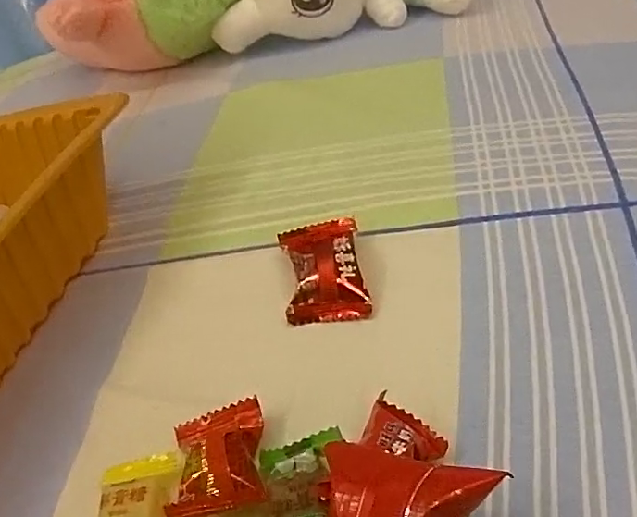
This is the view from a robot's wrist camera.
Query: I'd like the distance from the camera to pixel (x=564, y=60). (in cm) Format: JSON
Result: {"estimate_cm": 39.3}
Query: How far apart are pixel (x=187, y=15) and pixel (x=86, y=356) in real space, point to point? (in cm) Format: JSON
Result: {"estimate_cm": 28.6}
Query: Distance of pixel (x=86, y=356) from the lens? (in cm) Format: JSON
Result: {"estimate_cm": 29.7}
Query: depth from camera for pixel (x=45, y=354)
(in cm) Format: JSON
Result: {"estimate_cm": 30.7}
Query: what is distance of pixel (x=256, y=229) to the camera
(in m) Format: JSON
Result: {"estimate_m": 0.331}
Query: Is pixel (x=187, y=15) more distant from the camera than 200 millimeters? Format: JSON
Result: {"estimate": true}
